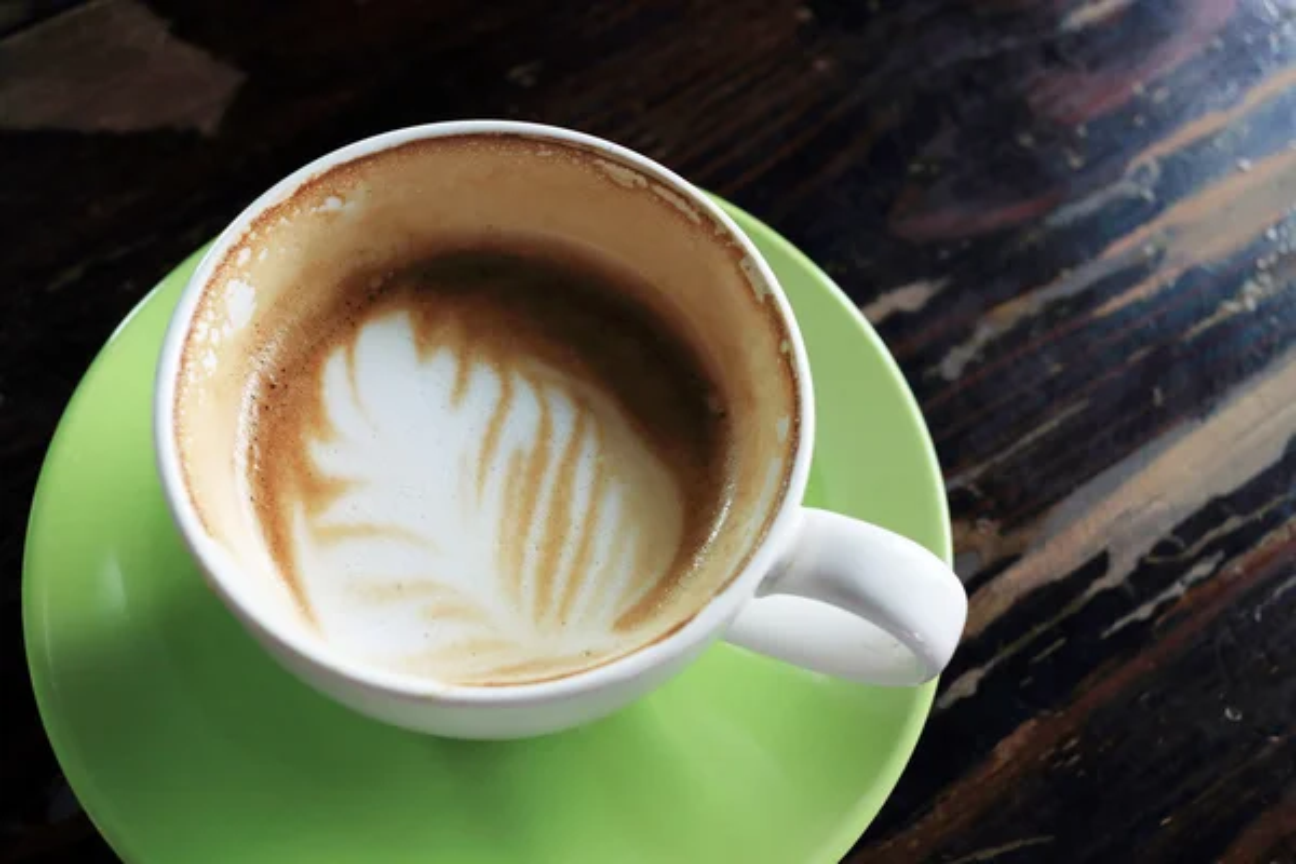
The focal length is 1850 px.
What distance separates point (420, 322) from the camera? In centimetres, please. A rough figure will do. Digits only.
31
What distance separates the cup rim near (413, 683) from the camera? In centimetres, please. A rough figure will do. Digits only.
24
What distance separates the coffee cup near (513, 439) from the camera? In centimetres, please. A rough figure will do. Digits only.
30
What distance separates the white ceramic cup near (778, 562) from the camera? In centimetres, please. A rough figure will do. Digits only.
25
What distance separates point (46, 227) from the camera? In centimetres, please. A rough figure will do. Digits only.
34
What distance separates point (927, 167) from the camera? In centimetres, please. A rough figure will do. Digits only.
38
